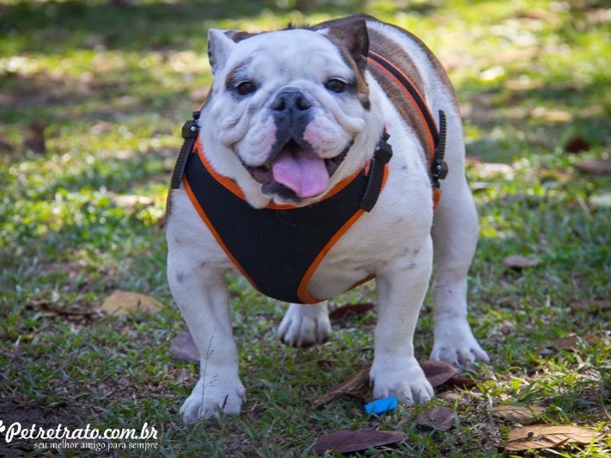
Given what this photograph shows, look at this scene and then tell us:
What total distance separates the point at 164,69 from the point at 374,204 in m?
6.22

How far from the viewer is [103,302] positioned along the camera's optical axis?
3.32m

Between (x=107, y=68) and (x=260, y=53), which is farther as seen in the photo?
(x=107, y=68)

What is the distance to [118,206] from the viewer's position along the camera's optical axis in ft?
14.1

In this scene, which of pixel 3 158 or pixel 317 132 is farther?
pixel 3 158

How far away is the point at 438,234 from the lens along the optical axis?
2.94 metres

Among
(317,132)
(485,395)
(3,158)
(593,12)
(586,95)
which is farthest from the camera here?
(593,12)

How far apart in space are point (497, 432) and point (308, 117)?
131 centimetres

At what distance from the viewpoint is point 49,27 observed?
9.38 metres

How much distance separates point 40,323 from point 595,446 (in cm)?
258

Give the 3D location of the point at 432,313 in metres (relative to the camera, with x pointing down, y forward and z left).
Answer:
(0.46, 3.29, -0.69)

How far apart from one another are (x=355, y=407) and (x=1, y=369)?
5.15 ft

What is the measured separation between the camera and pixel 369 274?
248 centimetres

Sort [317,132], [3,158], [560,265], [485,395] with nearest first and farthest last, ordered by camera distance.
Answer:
1. [317,132]
2. [485,395]
3. [560,265]
4. [3,158]

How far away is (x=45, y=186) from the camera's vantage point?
181 inches

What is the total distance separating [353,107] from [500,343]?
57.8 inches

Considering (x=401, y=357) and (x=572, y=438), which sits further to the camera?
(x=401, y=357)

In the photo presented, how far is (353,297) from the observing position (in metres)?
3.44

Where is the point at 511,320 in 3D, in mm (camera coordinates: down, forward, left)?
(465, 3055, -1043)

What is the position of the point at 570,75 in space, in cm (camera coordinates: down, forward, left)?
(-172, 675, -296)

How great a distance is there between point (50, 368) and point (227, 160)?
1.35 meters

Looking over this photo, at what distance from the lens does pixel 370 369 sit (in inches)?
101

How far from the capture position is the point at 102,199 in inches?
170
